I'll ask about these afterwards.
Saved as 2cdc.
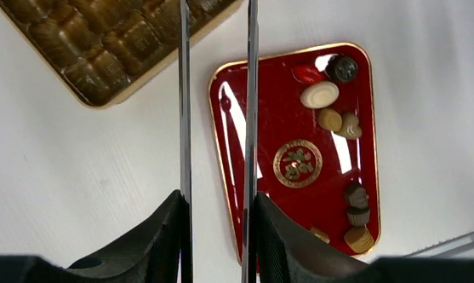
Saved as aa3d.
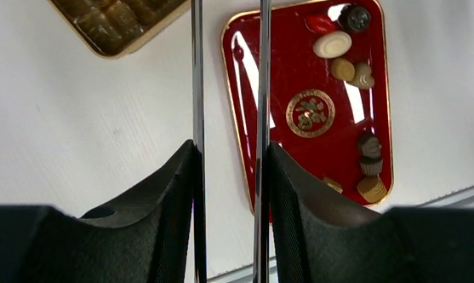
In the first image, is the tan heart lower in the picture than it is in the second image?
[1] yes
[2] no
[1]

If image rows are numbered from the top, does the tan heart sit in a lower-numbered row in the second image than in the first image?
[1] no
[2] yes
[2]

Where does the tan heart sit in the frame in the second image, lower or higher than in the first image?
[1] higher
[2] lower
[1]

